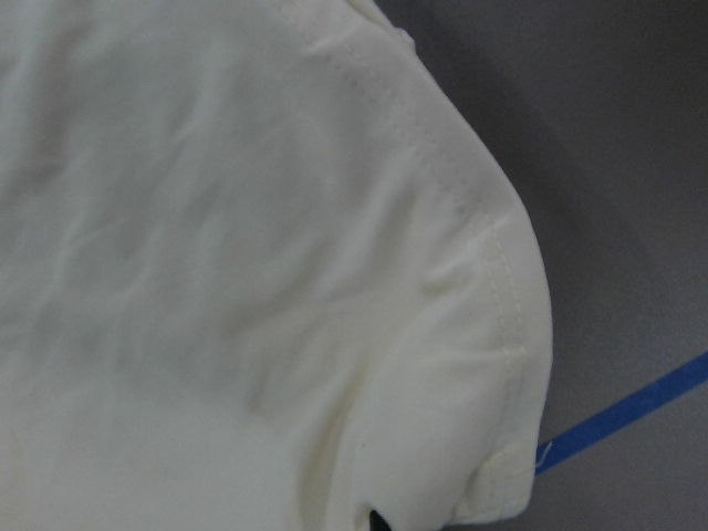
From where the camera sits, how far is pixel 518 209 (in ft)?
0.550

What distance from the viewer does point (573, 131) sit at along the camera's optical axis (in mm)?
173

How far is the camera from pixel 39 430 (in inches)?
7.76

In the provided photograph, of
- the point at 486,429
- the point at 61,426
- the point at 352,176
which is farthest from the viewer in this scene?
the point at 61,426

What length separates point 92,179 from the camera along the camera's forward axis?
0.605ft

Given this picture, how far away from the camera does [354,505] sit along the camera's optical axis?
6.20 inches

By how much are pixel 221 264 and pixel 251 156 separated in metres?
0.040

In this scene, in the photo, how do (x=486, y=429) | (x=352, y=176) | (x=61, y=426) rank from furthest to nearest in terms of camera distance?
(x=61, y=426) → (x=352, y=176) → (x=486, y=429)

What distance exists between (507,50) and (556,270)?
0.078m

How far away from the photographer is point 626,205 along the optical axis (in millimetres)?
177

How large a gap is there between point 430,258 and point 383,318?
26 mm

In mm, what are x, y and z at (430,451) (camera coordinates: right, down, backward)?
(22, 55, -149)

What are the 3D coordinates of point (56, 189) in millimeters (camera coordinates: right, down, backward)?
(-109, -27, -186)

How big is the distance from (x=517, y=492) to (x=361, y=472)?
5.2 centimetres

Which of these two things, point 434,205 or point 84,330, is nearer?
point 434,205

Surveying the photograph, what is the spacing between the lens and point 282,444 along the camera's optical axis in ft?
0.582

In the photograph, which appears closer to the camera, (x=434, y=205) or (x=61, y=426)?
(x=434, y=205)

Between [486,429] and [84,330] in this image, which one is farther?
[84,330]

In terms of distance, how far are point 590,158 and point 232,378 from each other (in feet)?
0.483

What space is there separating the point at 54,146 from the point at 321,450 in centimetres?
14.3

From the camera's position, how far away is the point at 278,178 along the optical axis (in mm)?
178

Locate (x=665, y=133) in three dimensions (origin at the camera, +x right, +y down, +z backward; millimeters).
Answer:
(104, -44, -172)

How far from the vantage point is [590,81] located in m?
0.170
